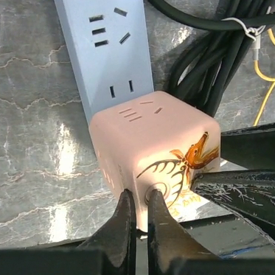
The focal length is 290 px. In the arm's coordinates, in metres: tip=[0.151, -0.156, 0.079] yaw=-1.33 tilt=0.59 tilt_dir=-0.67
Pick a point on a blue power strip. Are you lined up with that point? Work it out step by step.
Blue power strip: at (113, 50)
Where the gripper would land: (92, 137)
Gap right in the image: about 0.008 m
Gap up in the image: about 0.064 m
Image right, in the arm's axes = (cos(yaw), sin(yaw)) = (cos(-1.33), sin(-1.33)) = (0.238, -0.971)
Image up, in the arm's axes = (-sin(yaw), cos(yaw)) = (0.971, 0.238)
Move = gap right * image right + gap up * image up = 0.008 * (0.238, -0.971) + 0.064 * (0.971, 0.238) = (0.064, 0.007) m
New position = tip + move = (0.151, -0.156) + (0.064, 0.007) = (0.215, -0.149) m
Length of the move = sqrt(0.064^2 + 0.007^2) = 0.064 m
Lined up (within 0.02 m)? 0.064 >= 0.02, so no
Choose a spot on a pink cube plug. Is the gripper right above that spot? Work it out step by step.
Pink cube plug: at (153, 142)
Where the gripper would land: (92, 137)
Gap right in the image: about 0.006 m
Gap up in the image: about 0.029 m
Image right, in the arm's axes = (cos(yaw), sin(yaw)) = (cos(-1.33), sin(-1.33)) = (0.238, -0.971)
Image up, in the arm's axes = (-sin(yaw), cos(yaw)) = (0.971, 0.238)
Move = gap right * image right + gap up * image up = 0.006 * (0.238, -0.971) + 0.029 * (0.971, 0.238) = (0.030, 0.001) m
New position = tip + move = (0.151, -0.156) + (0.030, 0.001) = (0.181, -0.155) m
Length of the move = sqrt(0.030^2 + 0.001^2) = 0.030 m
Lined up (within 0.02 m)? 0.030 >= 0.02, so no
